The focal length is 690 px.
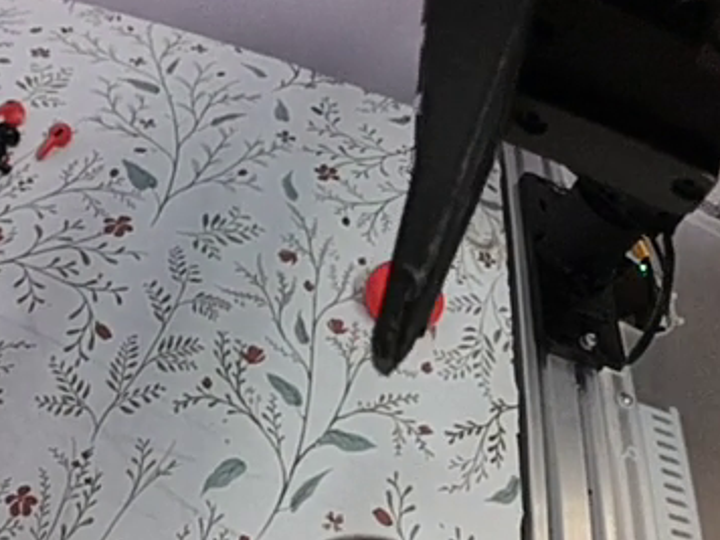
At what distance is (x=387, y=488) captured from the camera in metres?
0.33

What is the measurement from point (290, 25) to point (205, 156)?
220 millimetres

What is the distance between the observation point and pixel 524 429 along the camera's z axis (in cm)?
39.0

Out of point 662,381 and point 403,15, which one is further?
point 403,15

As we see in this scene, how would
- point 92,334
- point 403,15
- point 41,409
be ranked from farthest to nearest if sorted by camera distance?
point 403,15 > point 92,334 > point 41,409

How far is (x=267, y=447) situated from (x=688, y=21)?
0.27 metres

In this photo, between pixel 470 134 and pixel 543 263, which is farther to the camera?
pixel 543 263

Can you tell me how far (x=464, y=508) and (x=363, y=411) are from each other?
0.240 feet

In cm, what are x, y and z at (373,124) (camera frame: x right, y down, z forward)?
(1.1, -12.1, 56.4)

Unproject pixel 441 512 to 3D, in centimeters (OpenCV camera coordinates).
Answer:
(4.1, 12.1, 32.8)

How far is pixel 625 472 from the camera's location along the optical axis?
38.6 cm

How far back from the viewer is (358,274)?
1.408 feet

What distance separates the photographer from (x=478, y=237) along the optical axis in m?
0.50

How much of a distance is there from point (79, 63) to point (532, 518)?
0.45 meters

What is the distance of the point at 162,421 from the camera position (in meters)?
0.31

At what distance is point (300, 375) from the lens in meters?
0.36

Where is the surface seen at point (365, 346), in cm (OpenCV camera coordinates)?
(0.3, 4.4, 39.0)

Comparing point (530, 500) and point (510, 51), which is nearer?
point (510, 51)

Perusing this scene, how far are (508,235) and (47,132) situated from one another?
1.121 ft

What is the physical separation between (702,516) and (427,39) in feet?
1.30

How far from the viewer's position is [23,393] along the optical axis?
29.5cm

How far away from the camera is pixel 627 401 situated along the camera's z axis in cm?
43.2

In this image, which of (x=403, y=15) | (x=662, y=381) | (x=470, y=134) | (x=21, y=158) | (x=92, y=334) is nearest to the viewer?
(x=470, y=134)
